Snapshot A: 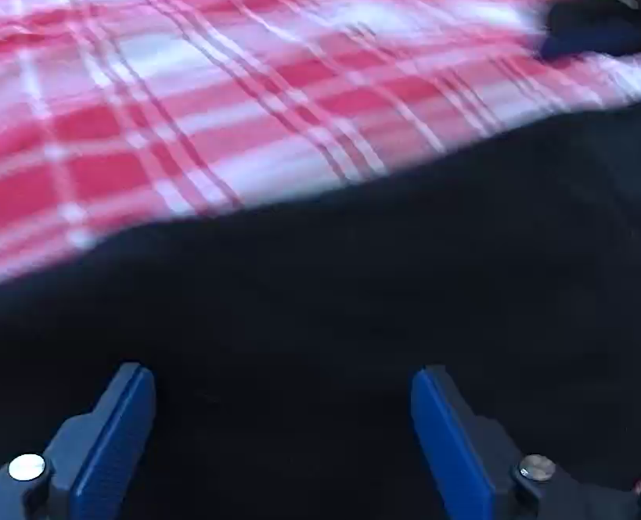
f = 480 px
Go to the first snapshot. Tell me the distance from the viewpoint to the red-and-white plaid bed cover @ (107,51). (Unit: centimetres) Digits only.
25.2
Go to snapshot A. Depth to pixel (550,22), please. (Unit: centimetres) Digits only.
15.4
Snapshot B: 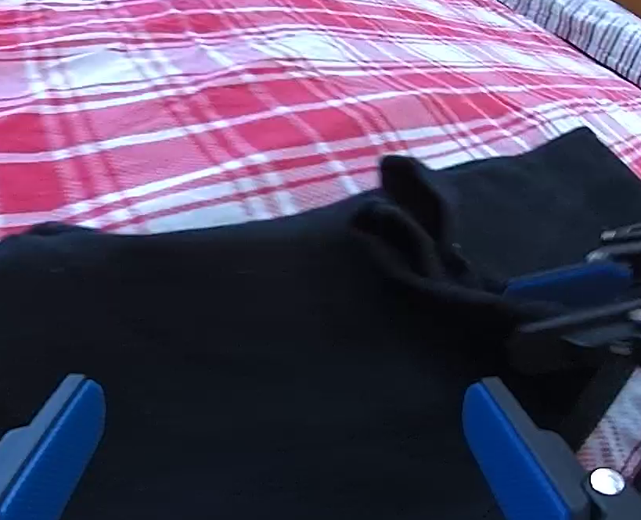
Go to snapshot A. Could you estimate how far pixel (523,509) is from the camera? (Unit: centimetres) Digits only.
6.8
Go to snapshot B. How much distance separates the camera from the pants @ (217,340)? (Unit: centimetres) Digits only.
14.7
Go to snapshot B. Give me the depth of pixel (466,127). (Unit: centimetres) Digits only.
32.0
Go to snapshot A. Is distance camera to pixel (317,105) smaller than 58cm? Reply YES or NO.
YES
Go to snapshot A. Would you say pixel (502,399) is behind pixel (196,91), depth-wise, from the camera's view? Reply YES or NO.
NO
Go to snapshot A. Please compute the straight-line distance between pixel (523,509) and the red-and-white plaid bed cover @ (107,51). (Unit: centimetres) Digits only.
29.9
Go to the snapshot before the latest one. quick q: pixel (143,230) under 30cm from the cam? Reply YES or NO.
YES
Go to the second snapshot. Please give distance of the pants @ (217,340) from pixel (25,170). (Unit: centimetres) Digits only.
12.1
